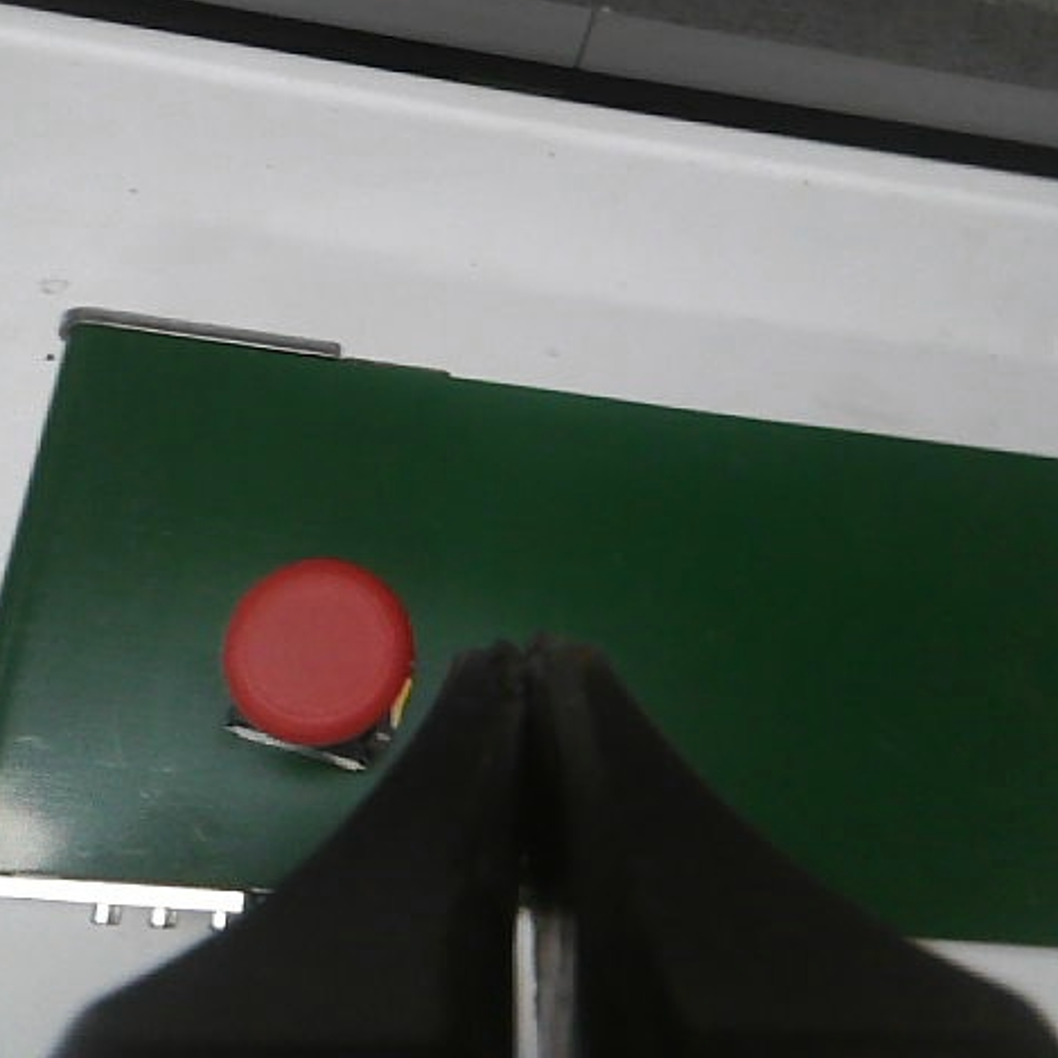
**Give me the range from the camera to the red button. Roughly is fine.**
25 cm.

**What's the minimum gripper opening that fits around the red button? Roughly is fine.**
4 cm.

